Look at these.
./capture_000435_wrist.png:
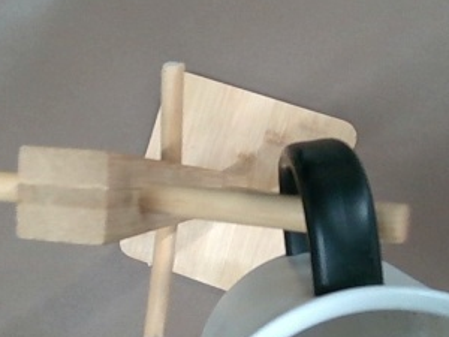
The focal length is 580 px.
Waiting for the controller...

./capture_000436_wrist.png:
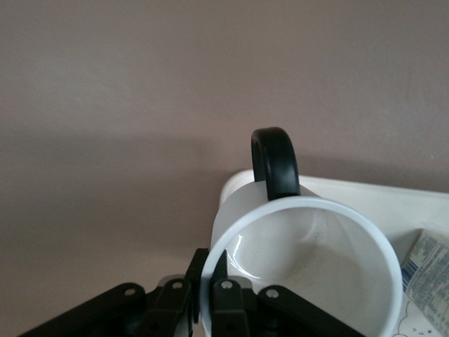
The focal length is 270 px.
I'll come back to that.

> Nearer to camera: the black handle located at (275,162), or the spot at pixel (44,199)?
black handle located at (275,162)
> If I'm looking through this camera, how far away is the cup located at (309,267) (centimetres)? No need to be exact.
19
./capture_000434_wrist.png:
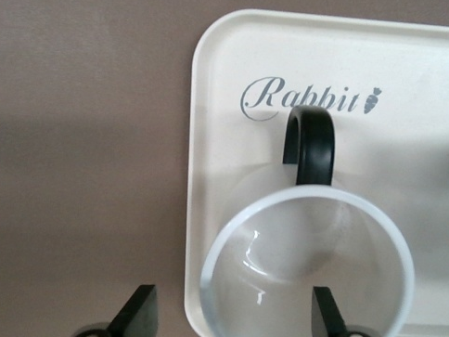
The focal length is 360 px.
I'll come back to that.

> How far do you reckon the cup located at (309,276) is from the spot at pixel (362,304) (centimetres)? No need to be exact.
6
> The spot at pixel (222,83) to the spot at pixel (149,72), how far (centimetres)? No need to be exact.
5
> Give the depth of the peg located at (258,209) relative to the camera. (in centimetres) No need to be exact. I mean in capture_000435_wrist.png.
16
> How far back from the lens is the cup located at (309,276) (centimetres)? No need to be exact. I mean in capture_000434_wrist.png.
24
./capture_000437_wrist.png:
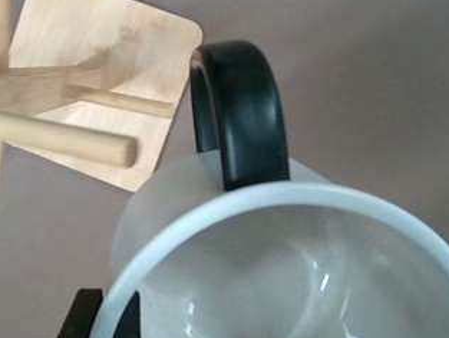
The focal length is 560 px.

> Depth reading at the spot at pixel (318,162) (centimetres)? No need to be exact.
51
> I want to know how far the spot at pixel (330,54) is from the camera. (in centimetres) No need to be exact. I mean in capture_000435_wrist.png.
48
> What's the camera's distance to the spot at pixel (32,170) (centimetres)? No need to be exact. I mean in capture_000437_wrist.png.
51
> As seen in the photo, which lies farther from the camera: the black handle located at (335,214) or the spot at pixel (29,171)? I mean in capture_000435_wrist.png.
spot at pixel (29,171)
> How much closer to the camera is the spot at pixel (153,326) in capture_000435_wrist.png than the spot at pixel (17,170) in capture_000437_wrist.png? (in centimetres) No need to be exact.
25
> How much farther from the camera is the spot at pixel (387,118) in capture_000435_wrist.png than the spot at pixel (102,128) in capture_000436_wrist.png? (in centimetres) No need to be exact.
18
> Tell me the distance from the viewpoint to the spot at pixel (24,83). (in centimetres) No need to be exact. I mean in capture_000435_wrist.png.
52
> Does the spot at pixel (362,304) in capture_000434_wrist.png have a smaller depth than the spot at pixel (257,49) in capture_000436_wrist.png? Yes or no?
Yes.
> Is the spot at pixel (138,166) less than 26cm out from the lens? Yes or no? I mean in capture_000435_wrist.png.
Yes.
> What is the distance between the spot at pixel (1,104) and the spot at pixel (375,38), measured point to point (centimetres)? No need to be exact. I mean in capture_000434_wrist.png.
23
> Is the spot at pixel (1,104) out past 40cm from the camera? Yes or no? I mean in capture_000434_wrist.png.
No.
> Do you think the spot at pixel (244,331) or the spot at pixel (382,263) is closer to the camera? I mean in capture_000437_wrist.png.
spot at pixel (382,263)
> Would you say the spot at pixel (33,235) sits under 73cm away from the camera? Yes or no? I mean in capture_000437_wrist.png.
Yes.
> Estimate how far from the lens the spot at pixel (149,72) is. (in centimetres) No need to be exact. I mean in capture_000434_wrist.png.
23
